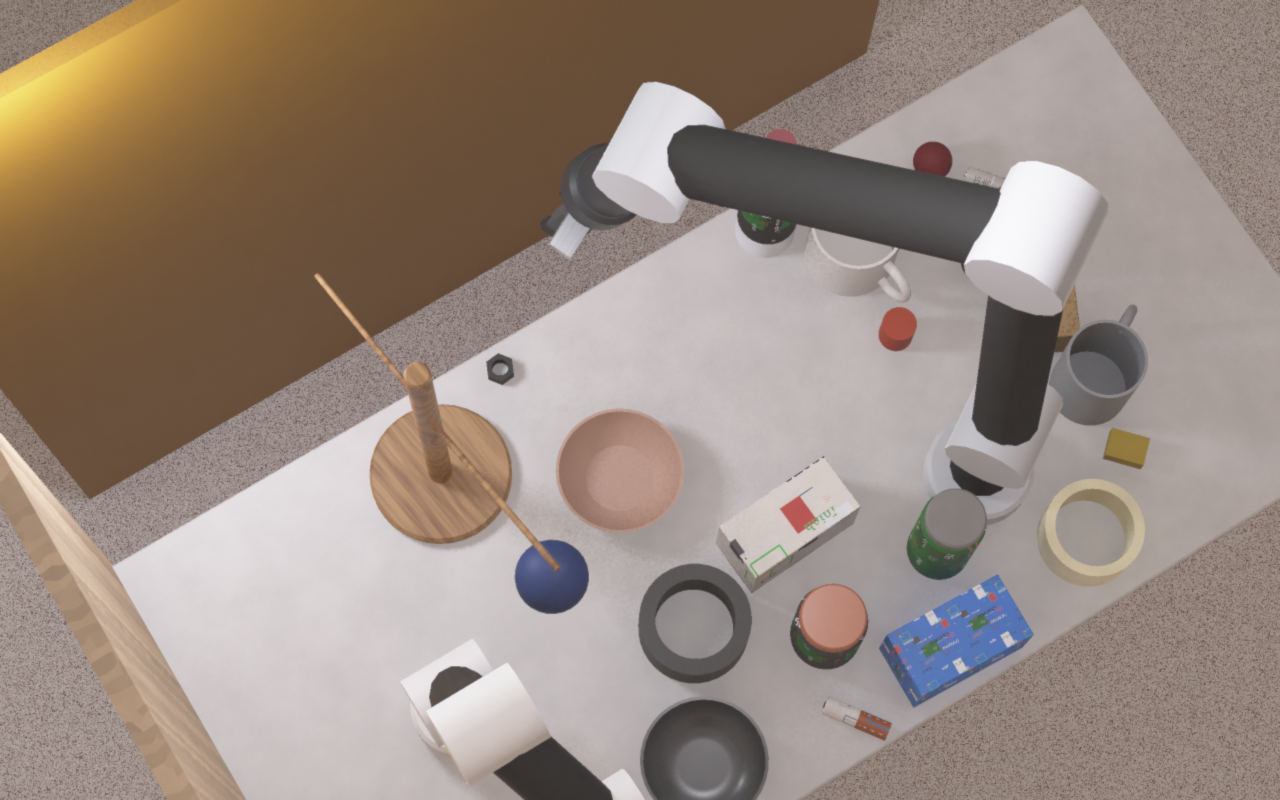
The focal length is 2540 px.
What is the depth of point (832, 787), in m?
3.11
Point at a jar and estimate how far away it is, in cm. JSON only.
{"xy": [946, 534], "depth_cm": 232.8}
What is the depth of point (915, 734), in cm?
312.7
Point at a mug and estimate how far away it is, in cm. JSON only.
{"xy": [1100, 370], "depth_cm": 251.3}
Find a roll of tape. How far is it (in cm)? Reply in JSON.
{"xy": [1115, 505], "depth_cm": 245.6}
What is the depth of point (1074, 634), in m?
3.16
